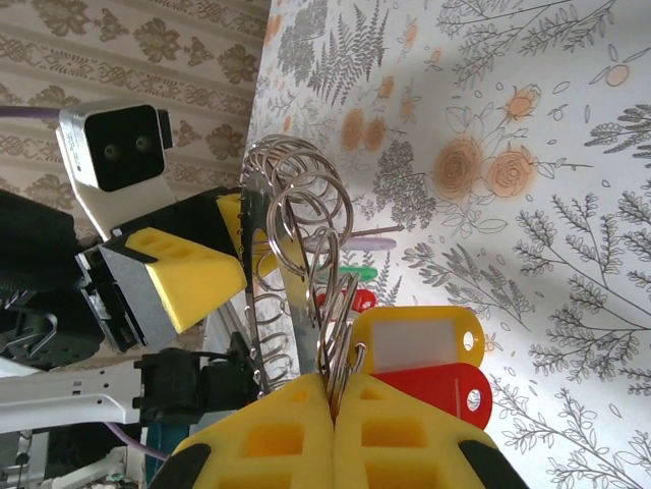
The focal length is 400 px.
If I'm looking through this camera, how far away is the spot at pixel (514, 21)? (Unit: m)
Approximately 0.227 m.
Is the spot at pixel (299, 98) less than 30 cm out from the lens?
Nope.
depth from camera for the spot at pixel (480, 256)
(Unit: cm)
Approximately 23.6 cm.
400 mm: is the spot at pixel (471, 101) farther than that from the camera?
Nope.
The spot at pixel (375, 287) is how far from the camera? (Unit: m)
Approximately 0.326 m.
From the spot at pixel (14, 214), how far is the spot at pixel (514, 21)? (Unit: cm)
Approximately 31.3 cm.
